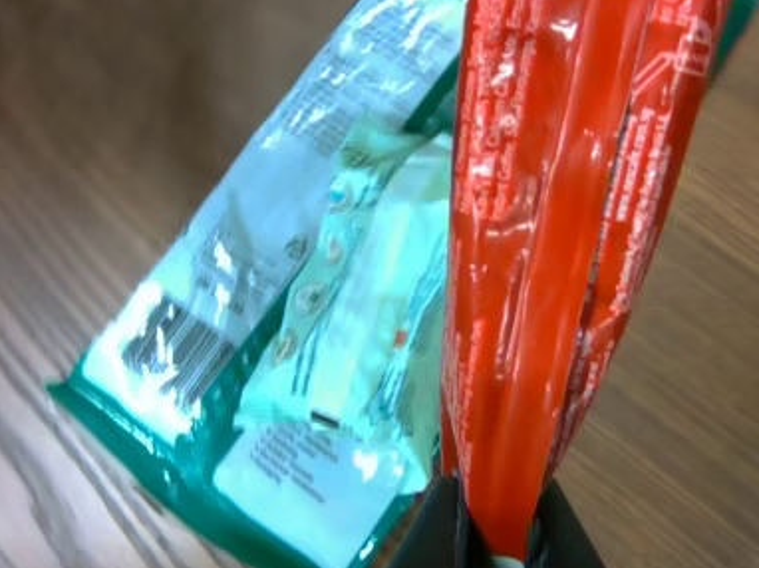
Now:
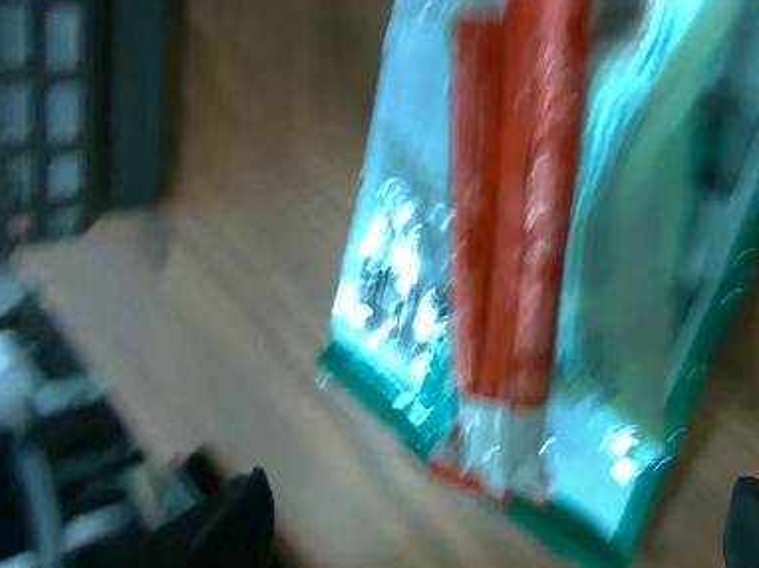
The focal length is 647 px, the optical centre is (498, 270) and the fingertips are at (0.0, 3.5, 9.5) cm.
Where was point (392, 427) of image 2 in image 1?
[123, 467]
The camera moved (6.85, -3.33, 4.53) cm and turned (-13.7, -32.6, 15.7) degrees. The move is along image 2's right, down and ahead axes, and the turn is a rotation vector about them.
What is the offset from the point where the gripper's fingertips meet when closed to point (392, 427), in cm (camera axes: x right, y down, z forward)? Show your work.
Same point in image 1: (123, 467)
Lens distortion: small
With the camera's turn undone = (123, 467) rotated by (13.7, 32.6, -15.7) degrees = (566, 323)
Parallax in x = 566 - 392 = 174 px
Pixels from centre = 566 - 498 = 68 px
Depth = (focal length · move right - pixels from centre · move ahead) / parallax = (647 · 6.85 - 68 · 4.53) / 174 = (4431.95 - 308.04) / 174 = 4123.91 / 174 = 23.7 cm
Right of the camera = (x - centre x) · depth / focal length = (392 - 498) · 23.7 / 647 = -3.9 cm
Down from the camera = (y - centre y) · depth / focal length = (427 - 270) · 23.7 / 647 = 5.8 cm
From the fingertips = (right, down, depth) - fingertips = (-3.9, 5.8, 23.7) - (0.0, 3.5, 9.5) = (-3.9, 2.3, 14.2) cm
Between the fingers? no
